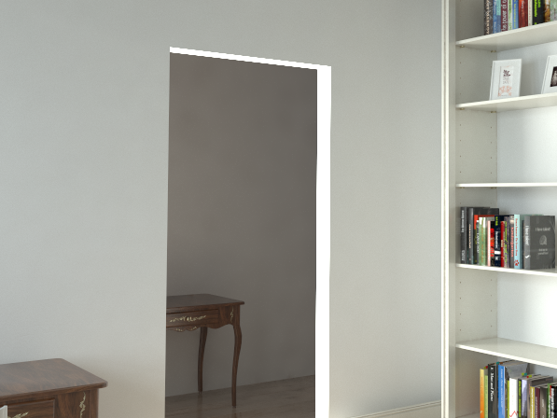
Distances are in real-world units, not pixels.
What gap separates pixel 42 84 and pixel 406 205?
205cm

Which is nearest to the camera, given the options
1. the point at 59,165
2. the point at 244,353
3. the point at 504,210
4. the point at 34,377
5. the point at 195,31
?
the point at 34,377

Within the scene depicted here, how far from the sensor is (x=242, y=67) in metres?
5.85

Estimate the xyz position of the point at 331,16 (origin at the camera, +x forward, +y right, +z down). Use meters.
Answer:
(4.28, 0.28, -1.01)

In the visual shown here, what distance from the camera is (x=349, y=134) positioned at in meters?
4.35

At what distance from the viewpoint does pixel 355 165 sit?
4373 millimetres

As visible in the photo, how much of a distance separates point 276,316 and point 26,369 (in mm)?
2950

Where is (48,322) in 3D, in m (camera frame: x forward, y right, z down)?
(3.55, -0.95, 0.47)

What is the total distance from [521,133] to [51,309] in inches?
96.1

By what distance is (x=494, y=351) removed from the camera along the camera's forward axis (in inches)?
157

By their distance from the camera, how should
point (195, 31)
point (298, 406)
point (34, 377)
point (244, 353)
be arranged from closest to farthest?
point (34, 377) → point (195, 31) → point (298, 406) → point (244, 353)

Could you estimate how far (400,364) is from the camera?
4.56 meters

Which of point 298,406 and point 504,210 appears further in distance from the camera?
point 298,406

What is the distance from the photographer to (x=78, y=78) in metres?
3.59

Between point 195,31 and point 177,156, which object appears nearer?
point 195,31

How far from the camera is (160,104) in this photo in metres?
3.79

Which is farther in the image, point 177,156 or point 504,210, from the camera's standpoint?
point 177,156

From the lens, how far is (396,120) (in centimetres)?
451

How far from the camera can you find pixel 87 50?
3.61 metres

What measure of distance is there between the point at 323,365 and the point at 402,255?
0.74 m

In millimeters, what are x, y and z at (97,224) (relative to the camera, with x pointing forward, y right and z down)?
(3647, -774, 64)

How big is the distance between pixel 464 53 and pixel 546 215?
3.08 ft

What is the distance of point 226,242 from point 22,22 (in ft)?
8.67
